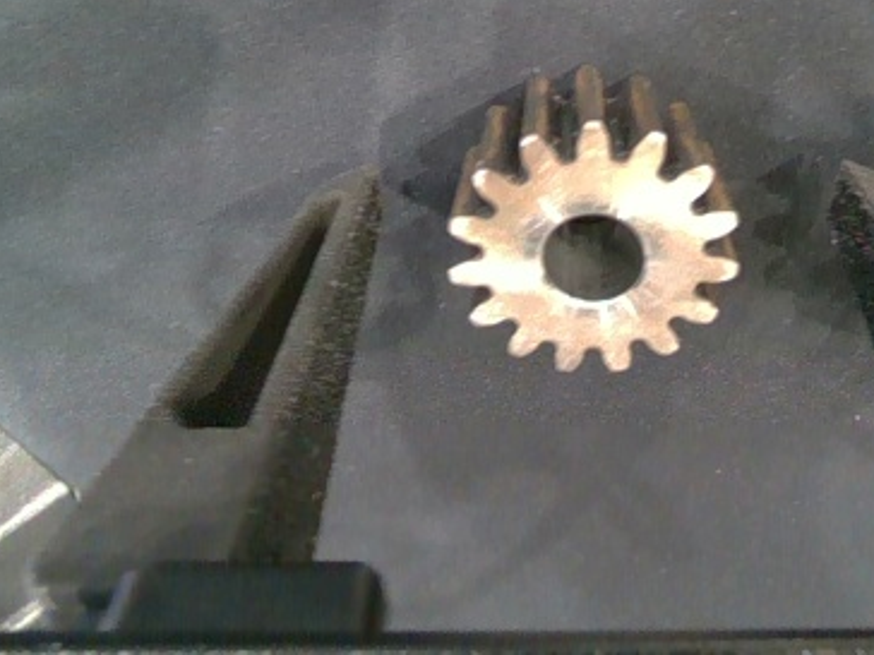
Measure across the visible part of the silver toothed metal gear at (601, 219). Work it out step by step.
Actual size ≈ 3.9 cm
Opposite edges: (452, 219), (735, 219)
Size in the image = 735 - 452 = 283 px
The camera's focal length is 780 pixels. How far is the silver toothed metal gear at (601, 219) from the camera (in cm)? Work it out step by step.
Depth = focal length × actual size / size in the image = 780 × 3.9 / 283 = 10.7 cm
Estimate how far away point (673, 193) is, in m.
0.11
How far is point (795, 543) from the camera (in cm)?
17.6
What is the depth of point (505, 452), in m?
0.17
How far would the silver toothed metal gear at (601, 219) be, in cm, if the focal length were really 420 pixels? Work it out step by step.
Depth = focal length × actual size / size in the image = 420 × 3.9 / 283 = 5.8 cm
